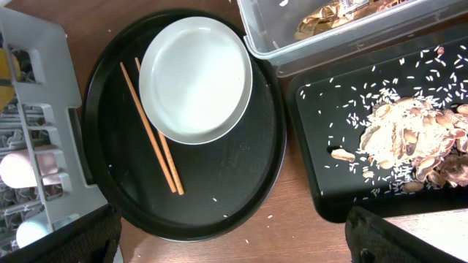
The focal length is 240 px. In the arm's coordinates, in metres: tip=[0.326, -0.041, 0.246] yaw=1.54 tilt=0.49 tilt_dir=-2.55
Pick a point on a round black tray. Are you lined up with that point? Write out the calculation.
Round black tray: at (228, 168)
Where the gripper would land: (284, 151)
Error right in the image ≈ -0.086 m
Error up in the image ≈ -0.032 m
Image right, in the arm's axes = (cos(yaw), sin(yaw)) = (cos(1.54), sin(1.54)) = (0.031, 1.000)
Image up, in the arm's axes = (-sin(yaw), cos(yaw)) = (-1.000, 0.031)
Move = error right × image right + error up × image up = -0.086 × (0.031, 1.000) + (-0.032) × (-1.000, 0.031) = (0.029, -0.087) m
Goal = tip + move = (0.326, -0.041) + (0.029, -0.087) = (0.355, -0.128) m
Distance to move = √(0.029² + (-0.087)²) = 0.092 m
Lined up (within 0.02 m)? 0.092 ≥ 0.02, so no
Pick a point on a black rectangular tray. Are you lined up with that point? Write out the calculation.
Black rectangular tray: at (338, 186)
Where the gripper would land: (284, 151)
Error right in the image ≈ 0.069 m
Error up in the image ≈ -0.047 m
Image right, in the arm's axes = (cos(yaw), sin(yaw)) = (cos(1.54), sin(1.54)) = (0.031, 1.000)
Image up, in the arm's axes = (-sin(yaw), cos(yaw)) = (-1.000, 0.031)
Move = error right × image right + error up × image up = 0.069 × (0.031, 1.000) + (-0.047) × (-1.000, 0.031) = (0.049, 0.068) m
Goal = tip + move = (0.326, -0.041) + (0.049, 0.068) = (0.375, 0.027) m
Distance to move = √(0.049² + 0.068²) = 0.084 m
Lined up (within 0.02 m)? 0.084 ≥ 0.02, so no
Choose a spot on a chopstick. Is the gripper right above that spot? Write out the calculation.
Chopstick: at (176, 178)
Where the gripper would land: (284, 151)
Error right in the image ≈ -0.174 m
Error up in the image ≈ -0.054 m
Image right, in the arm's axes = (cos(yaw), sin(yaw)) = (cos(1.54), sin(1.54)) = (0.031, 1.000)
Image up, in the arm's axes = (-sin(yaw), cos(yaw)) = (-1.000, 0.031)
Move = error right × image right + error up × image up = -0.174 × (0.031, 1.000) + (-0.054) × (-1.000, 0.031) = (0.049, -0.176) m
Goal = tip + move = (0.326, -0.041) + (0.049, -0.176) = (0.375, -0.217) m
Distance to move = √(0.049² + (-0.176)²) = 0.183 m
Lined up (within 0.02 m)? 0.183 ≥ 0.02, so no
